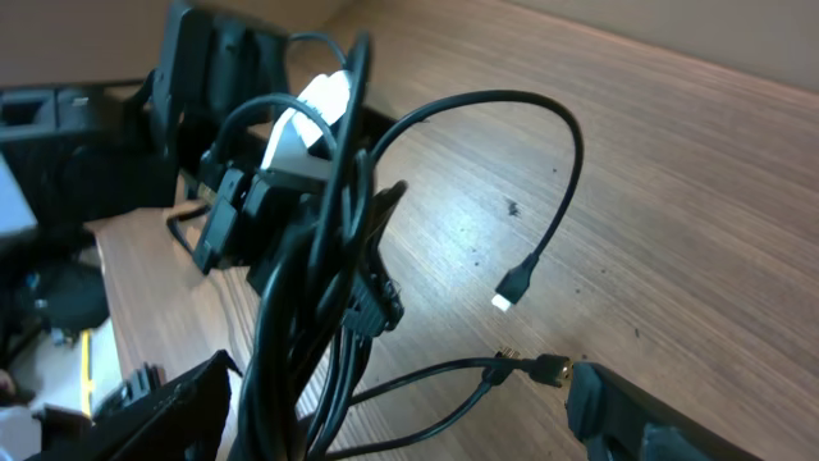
Input: In the left-right direction, how far is the small plug at (502, 301) from the fingers?
Output: right: 9.4 centimetres
Input: Robot self-check: advance 40 centimetres in gripper direction; still short of the small plug at (502, 301)? True or false?
Output: false
